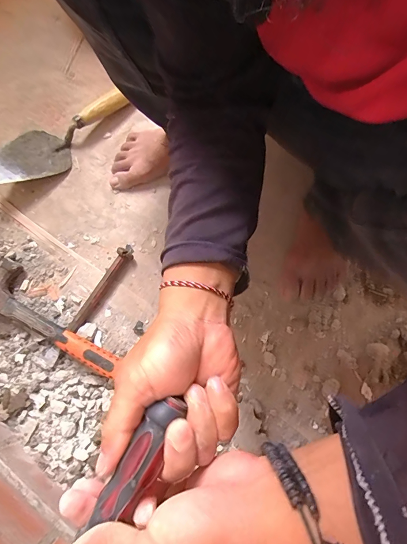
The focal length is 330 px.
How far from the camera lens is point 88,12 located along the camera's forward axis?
28.9 cm

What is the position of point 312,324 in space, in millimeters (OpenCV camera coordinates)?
(168, 82, 517)

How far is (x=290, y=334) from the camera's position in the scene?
0.52 meters

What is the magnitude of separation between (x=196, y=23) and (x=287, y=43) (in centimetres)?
7.2

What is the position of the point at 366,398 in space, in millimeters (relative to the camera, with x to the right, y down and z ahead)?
(242, 187, 494)

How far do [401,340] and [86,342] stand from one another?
0.47m

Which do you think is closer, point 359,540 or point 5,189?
point 359,540

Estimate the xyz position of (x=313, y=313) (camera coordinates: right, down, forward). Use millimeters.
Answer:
(173, 65, 522)

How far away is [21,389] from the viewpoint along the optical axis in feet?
1.58

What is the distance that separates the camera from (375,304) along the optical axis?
53.5 centimetres

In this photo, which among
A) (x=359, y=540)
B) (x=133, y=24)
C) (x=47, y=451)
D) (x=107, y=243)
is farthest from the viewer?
(x=107, y=243)

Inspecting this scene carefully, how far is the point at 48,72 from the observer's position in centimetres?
65.3

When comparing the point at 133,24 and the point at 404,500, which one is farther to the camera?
the point at 133,24

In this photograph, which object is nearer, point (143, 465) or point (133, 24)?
point (143, 465)

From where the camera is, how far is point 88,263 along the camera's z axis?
0.54m

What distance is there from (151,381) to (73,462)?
34.7 cm

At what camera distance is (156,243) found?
0.56 metres

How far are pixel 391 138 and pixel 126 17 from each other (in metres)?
0.26

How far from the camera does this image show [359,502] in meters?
0.16

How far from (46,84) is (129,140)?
0.738 ft

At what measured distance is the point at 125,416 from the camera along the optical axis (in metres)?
0.20

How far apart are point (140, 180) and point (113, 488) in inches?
18.42

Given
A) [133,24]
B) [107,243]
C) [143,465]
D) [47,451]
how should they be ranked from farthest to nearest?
[107,243]
[47,451]
[133,24]
[143,465]
